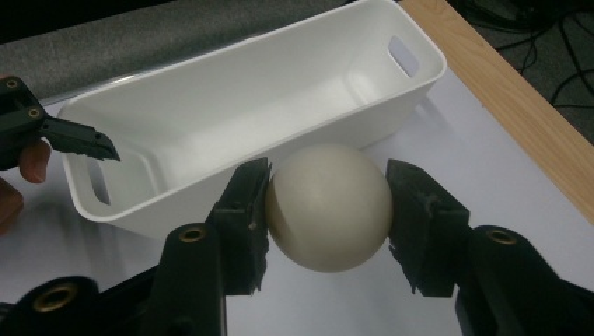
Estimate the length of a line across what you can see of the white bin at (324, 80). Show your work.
Actual size ≈ 27.5 cm
Edge pixels: (69, 183), (444, 57)
Apparent size = √((444 − 69)² + (183 − 57)²) = 396 px
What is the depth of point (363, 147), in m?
0.308
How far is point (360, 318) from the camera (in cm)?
24.7
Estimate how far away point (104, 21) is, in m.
1.236
